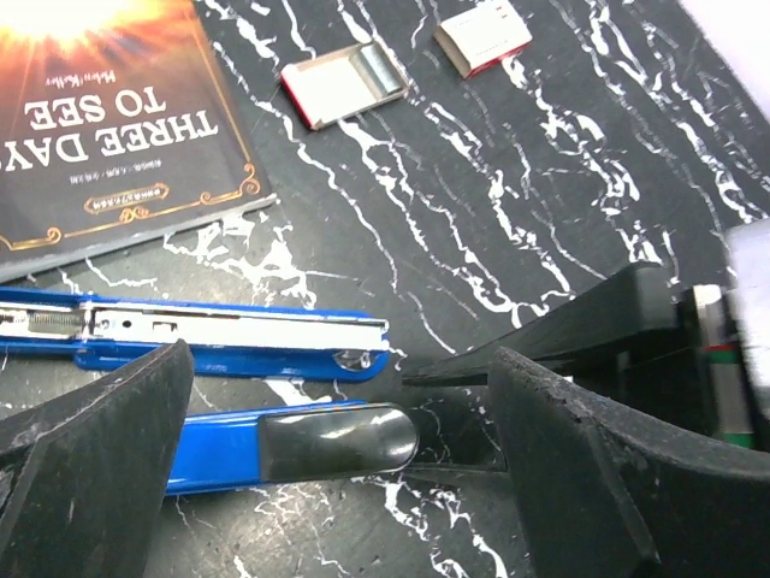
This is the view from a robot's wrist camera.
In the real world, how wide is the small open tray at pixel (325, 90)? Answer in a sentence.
The real-world width of the small open tray at pixel (325, 90) is close to 4.2 cm.
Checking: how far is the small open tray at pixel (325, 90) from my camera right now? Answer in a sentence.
From where the picture was taken, the small open tray at pixel (325, 90) is about 31.0 cm away.
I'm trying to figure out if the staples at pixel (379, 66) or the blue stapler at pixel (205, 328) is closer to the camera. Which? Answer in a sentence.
Of the blue stapler at pixel (205, 328) and the staples at pixel (379, 66), the one nearer the lens is the blue stapler.
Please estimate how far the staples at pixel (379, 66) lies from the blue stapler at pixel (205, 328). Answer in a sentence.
Taking depth into account, the staples at pixel (379, 66) and the blue stapler at pixel (205, 328) are 20.4 cm apart.
